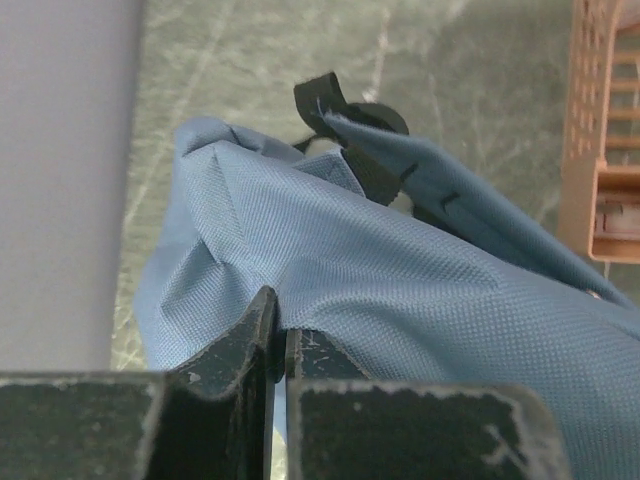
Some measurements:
1. I want to know how far pixel <548, 340> is from the camera.
a. 51 millimetres
b. 109 millimetres
b
2. Can you tell how far pixel <210, 275> is from the camera?
a. 277 millimetres
b. 151 millimetres
b
3. Is pixel <26, 252> at less than 200 millimetres from the camera?
a. No
b. Yes
a
4. Pixel <520, 80> — depth?
a. 703 millimetres
b. 396 millimetres
c. 223 millimetres
b
5. Camera-to-pixel <482, 343> range?
a. 110 millimetres
b. 195 millimetres
c. 604 millimetres
d. 343 millimetres
a
6. For the log: distance between pixel <548, 340> and pixel <520, 80>?
a. 597 millimetres
b. 1002 millimetres
c. 212 millimetres
d. 356 millimetres
d
7. Which one is deeper in the image, pixel <409, 45> or pixel <91, 268>?
a. pixel <409, 45>
b. pixel <91, 268>
b
